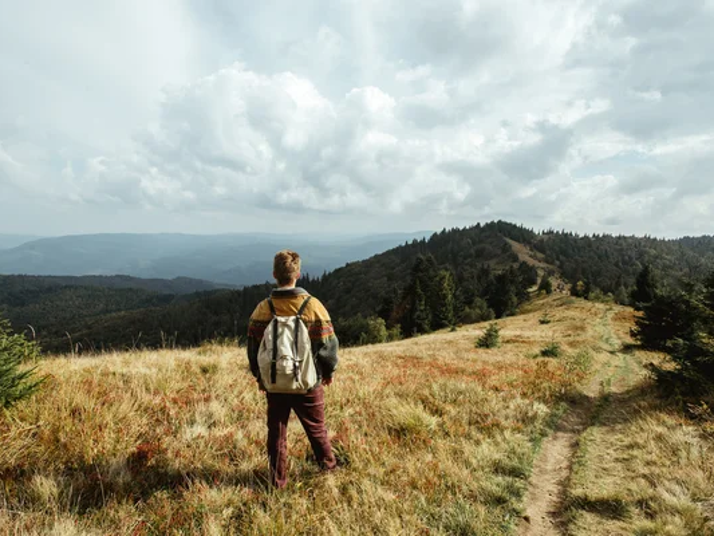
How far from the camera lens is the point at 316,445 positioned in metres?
4.78

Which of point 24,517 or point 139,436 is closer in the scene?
point 24,517

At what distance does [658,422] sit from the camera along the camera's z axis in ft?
24.3

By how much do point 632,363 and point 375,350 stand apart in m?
14.2

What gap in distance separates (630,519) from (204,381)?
8227 mm

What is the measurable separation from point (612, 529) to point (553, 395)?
241 inches

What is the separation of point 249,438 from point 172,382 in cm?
306

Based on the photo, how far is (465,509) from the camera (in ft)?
14.1

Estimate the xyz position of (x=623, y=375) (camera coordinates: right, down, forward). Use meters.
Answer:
(11.61, 4.73, 14.78)

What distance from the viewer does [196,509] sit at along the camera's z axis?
4059mm

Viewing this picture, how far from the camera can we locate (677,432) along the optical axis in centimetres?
656

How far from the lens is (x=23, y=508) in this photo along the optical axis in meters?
3.86

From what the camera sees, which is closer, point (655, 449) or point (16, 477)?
point (16, 477)

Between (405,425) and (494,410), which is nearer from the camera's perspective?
(405,425)

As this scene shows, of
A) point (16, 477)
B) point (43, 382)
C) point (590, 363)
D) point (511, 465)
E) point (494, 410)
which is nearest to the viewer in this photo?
point (16, 477)

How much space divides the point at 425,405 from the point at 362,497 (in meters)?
4.21

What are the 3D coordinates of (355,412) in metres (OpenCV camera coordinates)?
(-0.02, 3.09, 7.43)

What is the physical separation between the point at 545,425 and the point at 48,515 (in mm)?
8479

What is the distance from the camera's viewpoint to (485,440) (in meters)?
6.32

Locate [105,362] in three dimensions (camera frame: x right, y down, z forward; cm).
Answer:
(-648, 246, 918)

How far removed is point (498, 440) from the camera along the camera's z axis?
635 cm

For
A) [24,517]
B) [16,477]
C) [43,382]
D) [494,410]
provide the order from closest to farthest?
1. [24,517]
2. [16,477]
3. [43,382]
4. [494,410]

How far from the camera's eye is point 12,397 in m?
5.68
